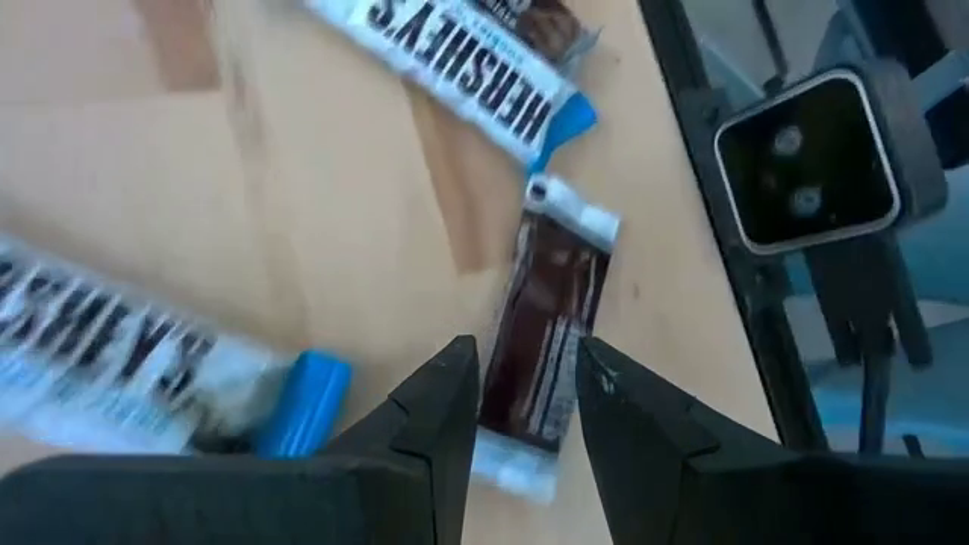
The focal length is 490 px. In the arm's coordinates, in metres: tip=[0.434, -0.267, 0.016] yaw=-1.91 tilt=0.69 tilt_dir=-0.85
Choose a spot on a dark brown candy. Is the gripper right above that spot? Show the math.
Dark brown candy: at (545, 320)
Where the gripper would land: (509, 365)
Offset right in the picture ≈ 0.010 m
Offset up in the picture ≈ 0.012 m
Picture right, in the arm's axes = (cos(yaw), sin(yaw)) = (cos(-1.91), sin(-1.91)) = (-0.333, -0.943)
Picture up, in the arm's axes = (-sin(yaw), cos(yaw)) = (0.943, -0.333)
Move = offset right × picture right + offset up × picture up = 0.010 × (-0.333, -0.943) + 0.012 × (0.943, -0.333) = (0.008, -0.013) m
Target = tip + move = (0.434, -0.267) + (0.008, -0.013) = (0.442, -0.280) m
Distance to move = √(0.008² + (-0.013)²) = 0.015 m
Lined up (within 0.02 m)? 0.015 < 0.02, so yes
